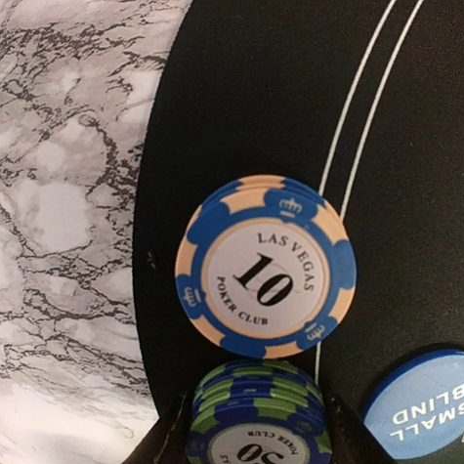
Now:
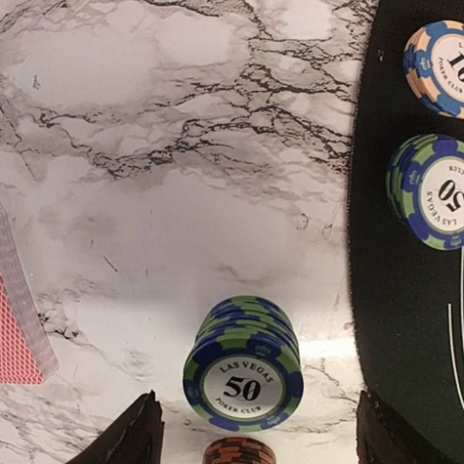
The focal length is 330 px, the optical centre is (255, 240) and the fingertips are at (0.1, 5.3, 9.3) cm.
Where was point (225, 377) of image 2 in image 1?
out of view
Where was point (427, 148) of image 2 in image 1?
[209, 416]
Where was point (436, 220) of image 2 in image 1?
out of view
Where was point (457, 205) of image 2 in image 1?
out of view
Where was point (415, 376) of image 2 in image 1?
out of view
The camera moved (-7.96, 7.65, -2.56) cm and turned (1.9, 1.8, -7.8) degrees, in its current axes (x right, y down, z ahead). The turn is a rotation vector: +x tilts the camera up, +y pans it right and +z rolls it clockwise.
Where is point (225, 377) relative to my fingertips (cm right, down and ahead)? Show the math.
In image 1: out of view, so can't triangulate
Depth ≈ 9.9 cm
Right of the camera ≈ -1.0 cm
Down from the camera ≈ 4.4 cm
Offset = (right, down, depth) - fingertips = (-1.0, 4.4, 9.9) - (0.1, 5.3, 9.3) = (-1.1, -0.9, 0.6) cm
Would closing now pinch that exact spot? maybe
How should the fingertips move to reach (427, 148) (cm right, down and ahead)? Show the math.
In image 1: (209, 416)
Lens distortion: too large to triangulate
Depth ≈ 10.0 cm
Right of the camera ≈ 5.9 cm
Down from the camera ≈ -3.1 cm
Offset = (right, down, depth) - fingertips = (5.9, -3.1, 10.0) - (0.1, 5.3, 9.3) = (5.8, -8.4, 0.7) cm
Would closing now pinch that exact spot? no
